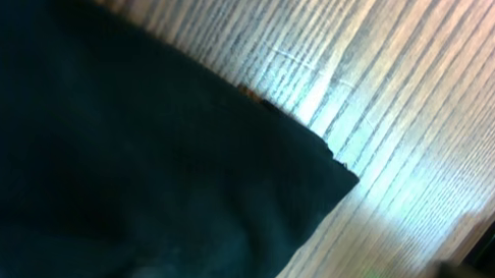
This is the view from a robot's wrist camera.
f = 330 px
Is the black knit fabric at column 143, row 173 found on the right side of the jaws from the camera's view? Answer: No
Going 2 in along the direction the fingers point: short of the black knit fabric at column 143, row 173 still? Answer: No
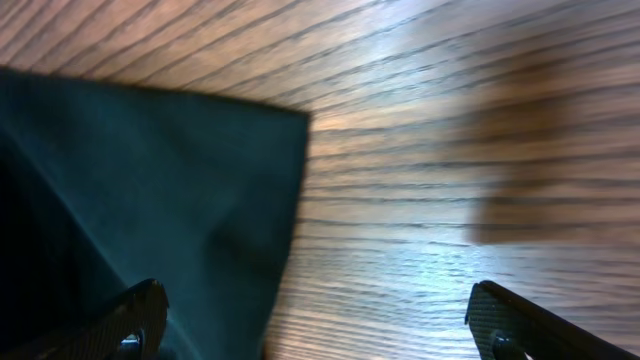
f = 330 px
Is the grey garment at column 167, row 168 found on the right side of the jaws from the camera's view? Answer: No
Going 2 in along the direction the fingers point: short of the grey garment at column 167, row 168 still? Answer: Yes
